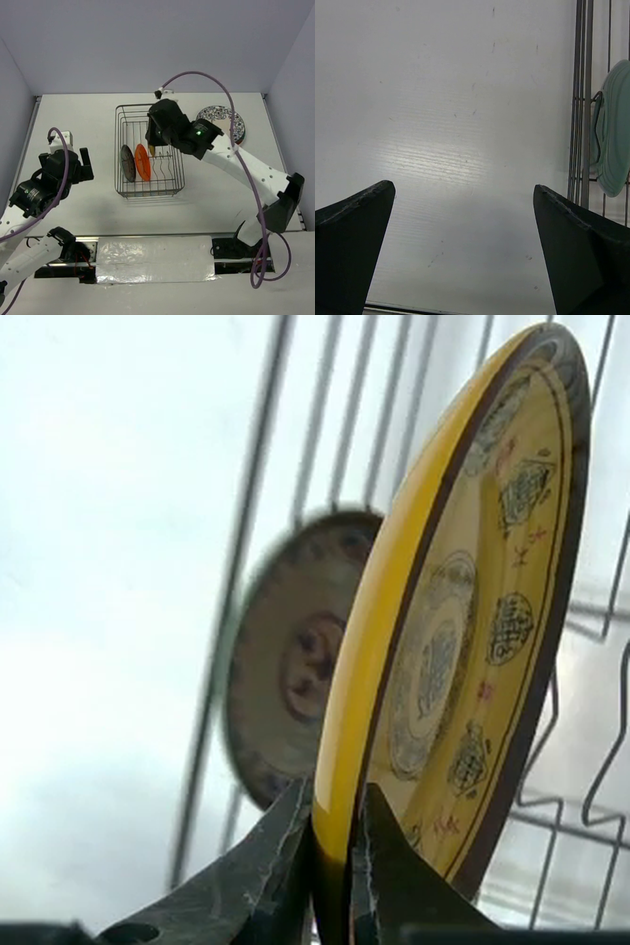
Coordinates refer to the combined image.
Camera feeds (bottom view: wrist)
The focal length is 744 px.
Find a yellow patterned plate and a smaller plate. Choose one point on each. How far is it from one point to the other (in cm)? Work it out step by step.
Yellow patterned plate: at (470, 598), depth: about 19.9 cm
Smaller plate: at (291, 655), depth: about 33.7 cm
Offset in the image plane: about 6.2 cm
Depth offset = 33.7 - 19.9 = 13.8 cm
Distance = sqrt(offset in the image plane^2 + depth offset^2) = sqrt(6.2^2 + 13.8^2) = 15.1 cm
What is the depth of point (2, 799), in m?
0.511
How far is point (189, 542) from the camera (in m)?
0.462
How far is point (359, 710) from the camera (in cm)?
11.5
